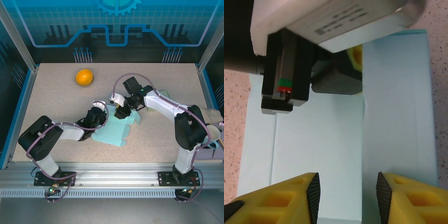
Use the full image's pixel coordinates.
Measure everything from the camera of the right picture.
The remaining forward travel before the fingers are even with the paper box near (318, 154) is 0.10 meters.
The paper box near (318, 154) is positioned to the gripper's left.
